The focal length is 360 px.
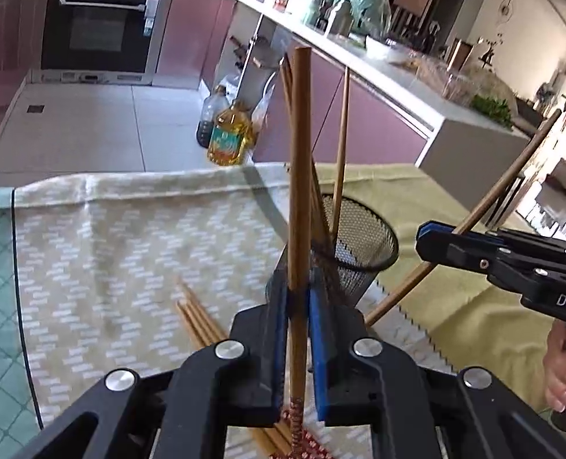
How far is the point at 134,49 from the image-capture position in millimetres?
1969

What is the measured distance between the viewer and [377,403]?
0.224 feet

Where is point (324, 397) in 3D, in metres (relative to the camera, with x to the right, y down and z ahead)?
(0.009, 0.038, 0.073)

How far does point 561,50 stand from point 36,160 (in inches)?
299.54

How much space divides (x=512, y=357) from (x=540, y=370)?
0.050m

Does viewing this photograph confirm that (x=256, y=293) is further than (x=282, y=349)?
Yes

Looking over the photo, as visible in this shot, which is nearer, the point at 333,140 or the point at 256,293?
the point at 256,293

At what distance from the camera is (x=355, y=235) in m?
0.315

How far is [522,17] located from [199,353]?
5774 millimetres

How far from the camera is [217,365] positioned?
7.7 cm

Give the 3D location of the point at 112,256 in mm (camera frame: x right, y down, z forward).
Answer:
(-153, 27, 294)

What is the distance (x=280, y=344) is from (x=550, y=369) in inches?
8.79

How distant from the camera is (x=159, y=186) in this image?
1.202 feet

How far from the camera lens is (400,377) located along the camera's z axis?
0.071 meters

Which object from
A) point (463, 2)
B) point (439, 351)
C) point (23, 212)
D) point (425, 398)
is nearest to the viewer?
point (425, 398)

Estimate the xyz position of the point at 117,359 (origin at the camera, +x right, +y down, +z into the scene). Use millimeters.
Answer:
(-121, 99, 230)

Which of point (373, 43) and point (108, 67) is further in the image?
point (108, 67)

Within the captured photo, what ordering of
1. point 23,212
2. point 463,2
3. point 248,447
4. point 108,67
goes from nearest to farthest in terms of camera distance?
point 248,447, point 23,212, point 108,67, point 463,2

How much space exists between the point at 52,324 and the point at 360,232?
0.270m

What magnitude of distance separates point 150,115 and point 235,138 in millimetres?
642

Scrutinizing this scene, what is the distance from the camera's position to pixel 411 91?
85.1 cm

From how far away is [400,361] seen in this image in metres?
0.076

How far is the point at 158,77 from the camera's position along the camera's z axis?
218.4 cm
